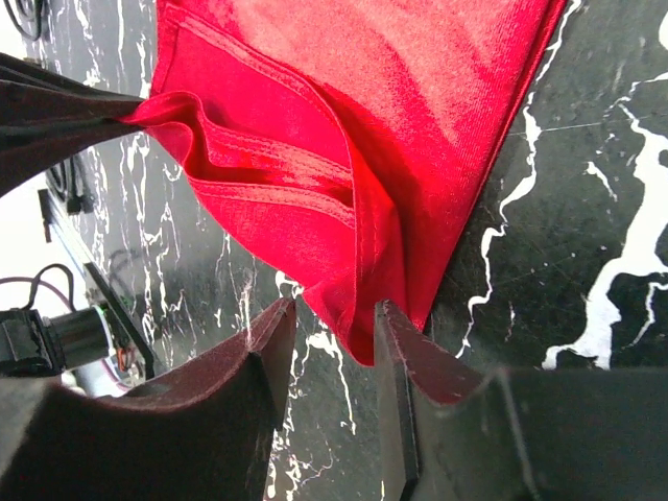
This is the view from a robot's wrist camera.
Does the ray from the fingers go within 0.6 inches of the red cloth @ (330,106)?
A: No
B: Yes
A
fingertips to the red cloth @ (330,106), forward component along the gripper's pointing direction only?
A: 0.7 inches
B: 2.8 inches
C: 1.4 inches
B
